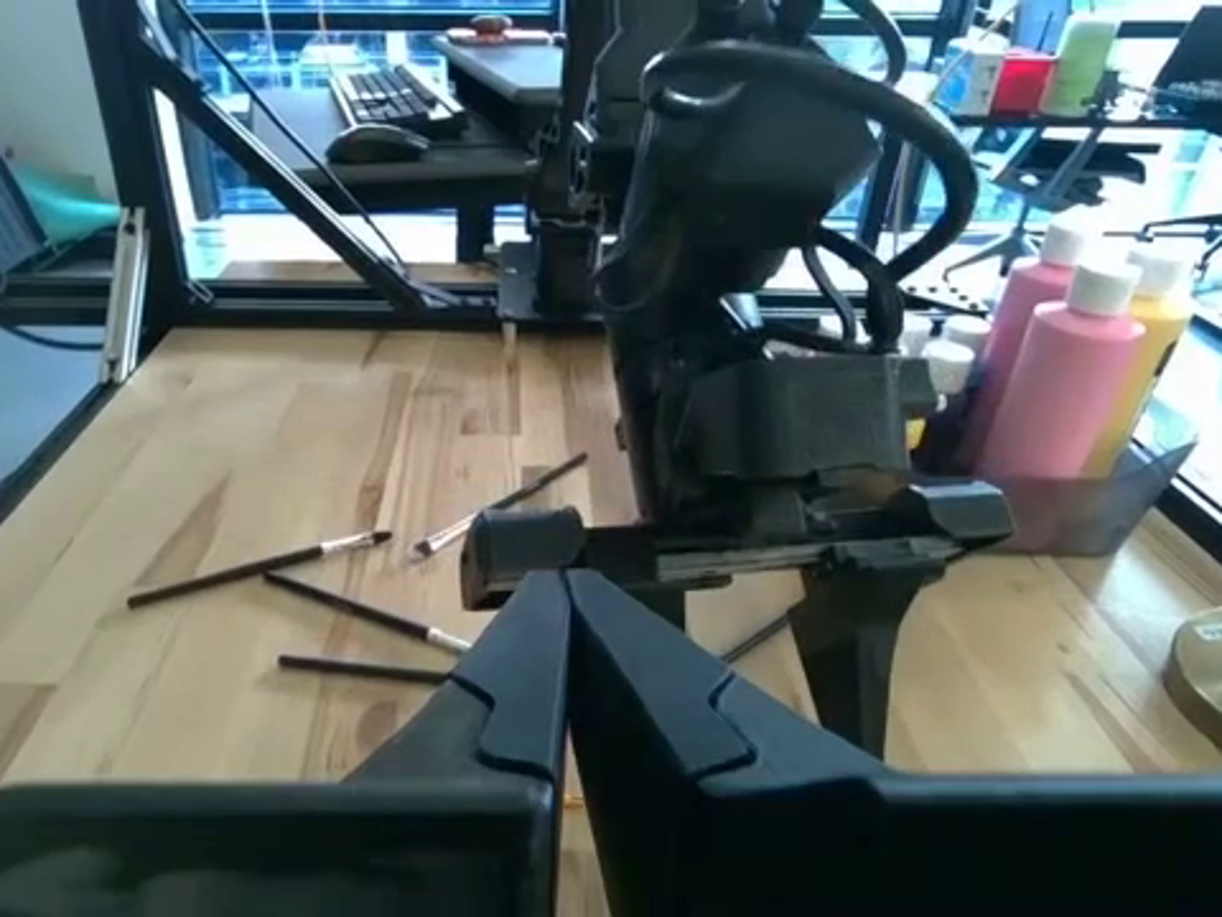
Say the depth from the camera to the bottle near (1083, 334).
Around 42.2 centimeters.
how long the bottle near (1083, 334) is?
11.7 centimeters.
